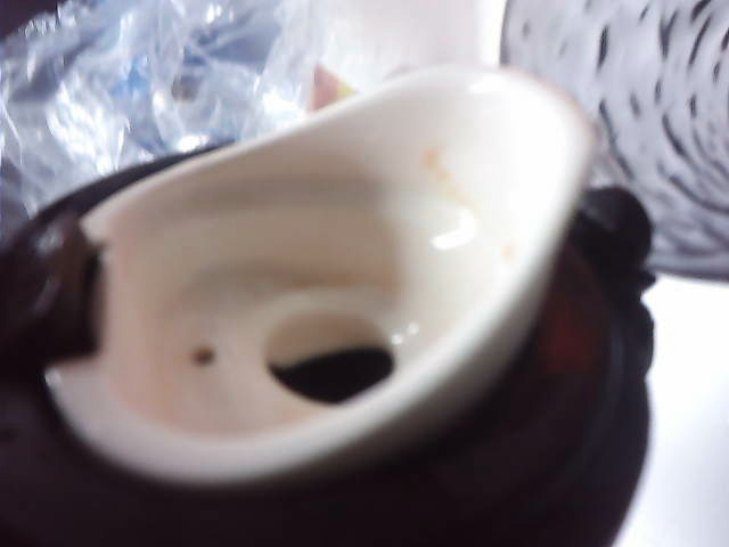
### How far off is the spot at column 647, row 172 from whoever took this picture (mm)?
approx. 115 millimetres

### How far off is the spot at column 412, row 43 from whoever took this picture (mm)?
approx. 263 millimetres

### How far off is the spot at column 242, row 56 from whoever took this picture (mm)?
approx. 235 millimetres

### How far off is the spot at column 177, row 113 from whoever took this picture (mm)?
approx. 244 millimetres

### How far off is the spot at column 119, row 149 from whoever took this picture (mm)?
approx. 243 millimetres

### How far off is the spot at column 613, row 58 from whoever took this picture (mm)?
approx. 115 millimetres

